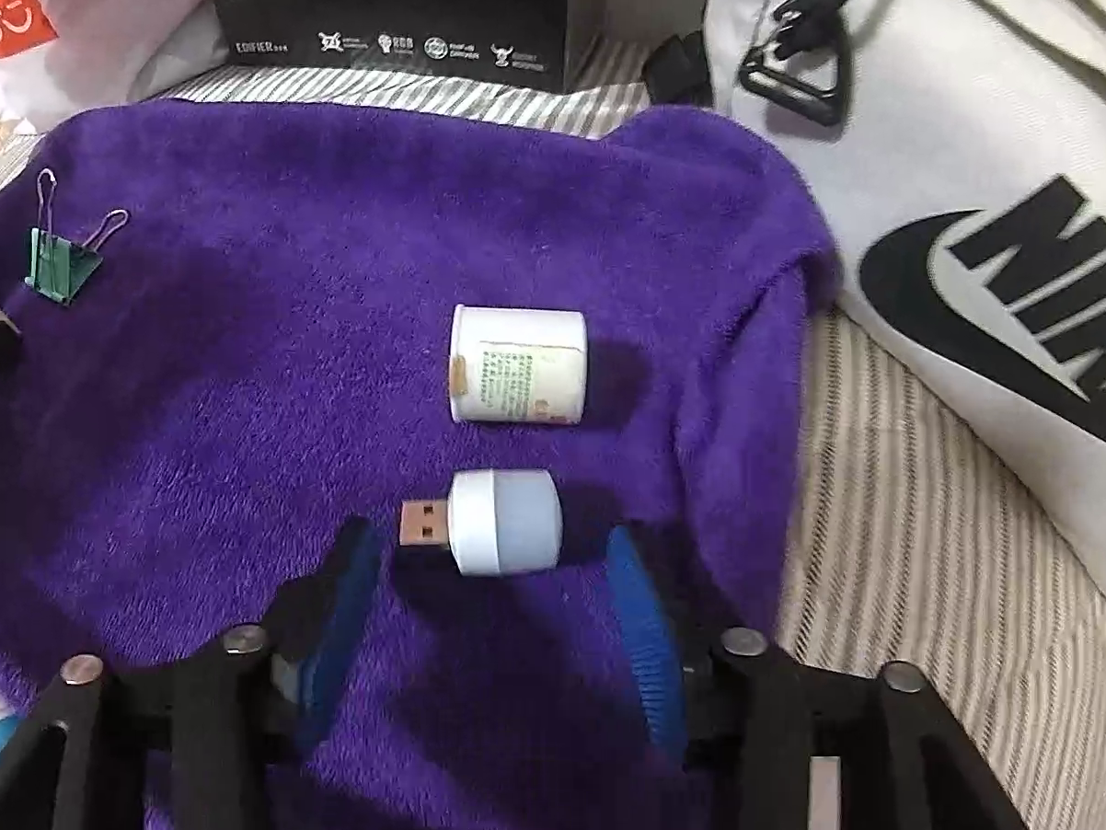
- the small white tape roll at (516, 364) est. width (centimetres): 3.1
- camera proximity the small white tape roll at (516, 364) vs the green binder clip: small white tape roll
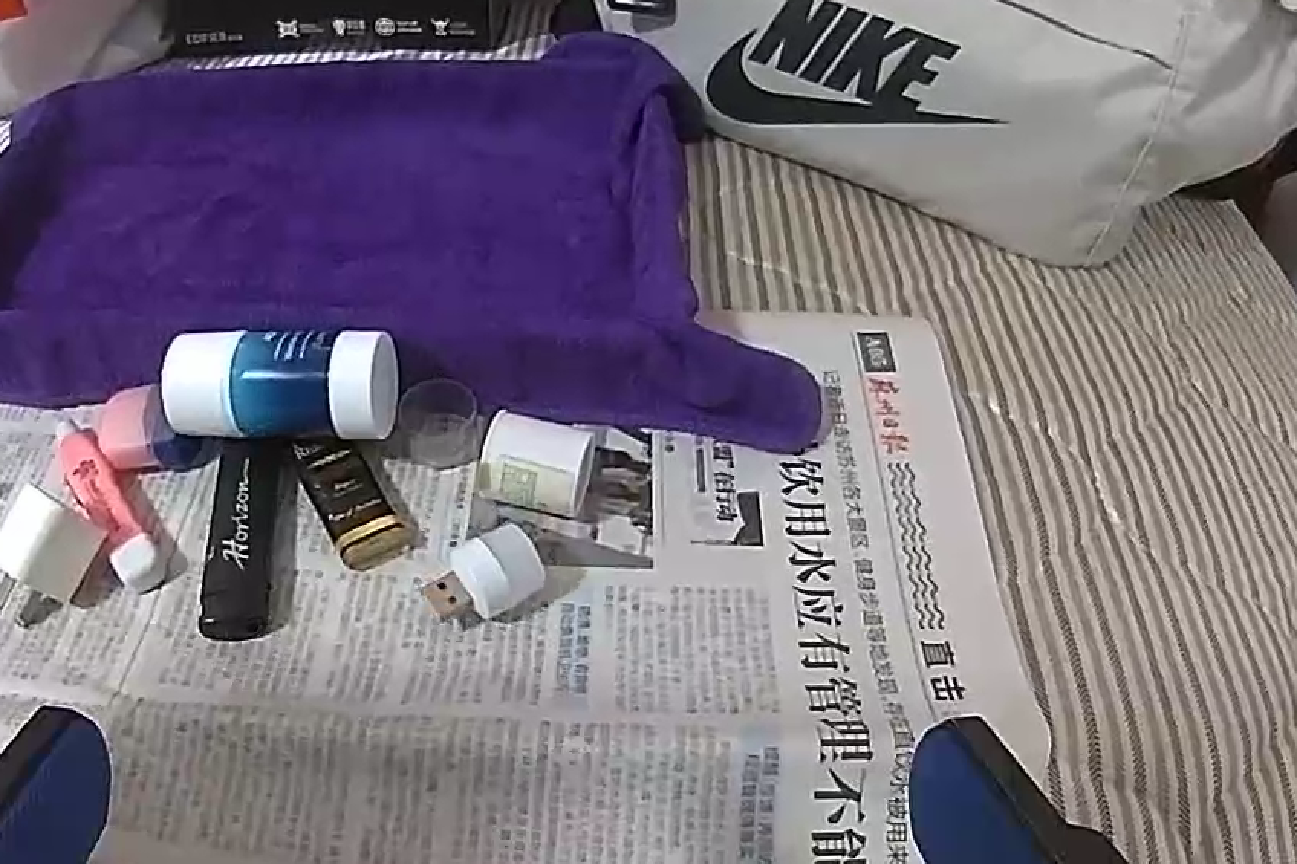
- the bottle at (225, 384) est. width (centimetres): 3.5
- camera proximity the bottle at (225, 384) vs the towel: bottle
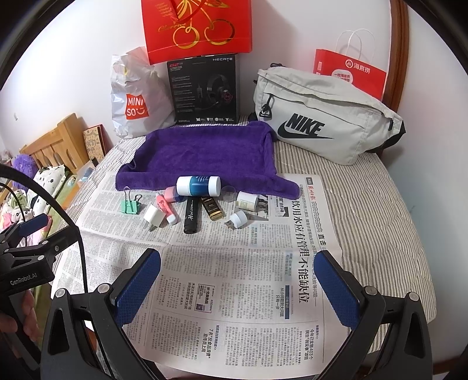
- camera proximity the black box at (205, 82) vs the bottle at (189, 186): bottle
